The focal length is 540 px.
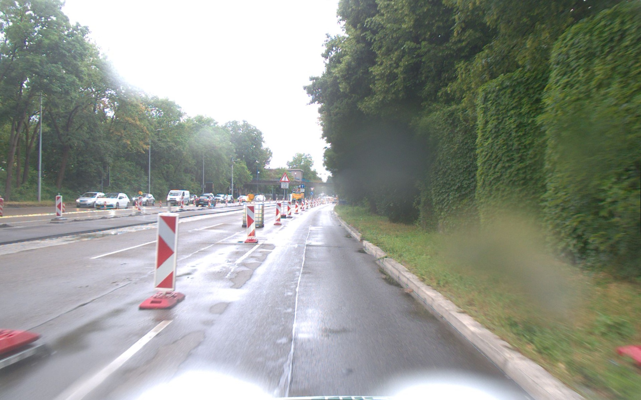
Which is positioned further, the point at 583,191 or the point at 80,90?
the point at 80,90

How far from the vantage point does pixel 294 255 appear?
14109 mm

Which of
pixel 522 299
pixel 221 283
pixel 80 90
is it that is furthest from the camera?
pixel 80 90

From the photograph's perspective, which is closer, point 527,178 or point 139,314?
point 139,314

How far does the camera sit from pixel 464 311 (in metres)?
6.75

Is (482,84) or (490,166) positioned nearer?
(490,166)

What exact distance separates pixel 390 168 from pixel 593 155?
17529mm

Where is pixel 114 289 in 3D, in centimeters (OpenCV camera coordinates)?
(-345, 144, 878)

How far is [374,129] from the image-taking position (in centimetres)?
2962

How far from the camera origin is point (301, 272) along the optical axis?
10799mm

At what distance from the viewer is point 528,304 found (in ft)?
22.7

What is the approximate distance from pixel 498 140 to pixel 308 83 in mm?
16497

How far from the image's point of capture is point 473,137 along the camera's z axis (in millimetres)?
17728

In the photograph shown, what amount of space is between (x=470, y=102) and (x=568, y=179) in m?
9.19

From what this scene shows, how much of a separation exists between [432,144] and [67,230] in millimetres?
14379

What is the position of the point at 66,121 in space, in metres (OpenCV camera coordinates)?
(-26.20, -7.25, 54.46)

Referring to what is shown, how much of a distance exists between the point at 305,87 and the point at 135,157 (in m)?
52.9

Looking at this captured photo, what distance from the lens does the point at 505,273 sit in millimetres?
8646

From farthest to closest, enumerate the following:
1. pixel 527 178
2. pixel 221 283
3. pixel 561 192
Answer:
1. pixel 527 178
2. pixel 561 192
3. pixel 221 283

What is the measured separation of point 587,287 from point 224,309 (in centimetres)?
499

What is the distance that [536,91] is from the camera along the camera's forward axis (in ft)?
43.7

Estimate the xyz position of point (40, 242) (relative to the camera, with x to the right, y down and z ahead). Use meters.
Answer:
(-8.83, 1.35, 16.68)

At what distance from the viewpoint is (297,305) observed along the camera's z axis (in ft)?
25.2
